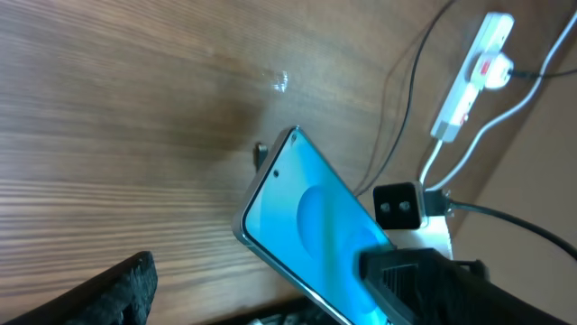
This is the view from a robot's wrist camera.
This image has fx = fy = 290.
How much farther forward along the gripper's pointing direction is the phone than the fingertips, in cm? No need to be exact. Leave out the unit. 5
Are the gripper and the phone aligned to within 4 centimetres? Yes.
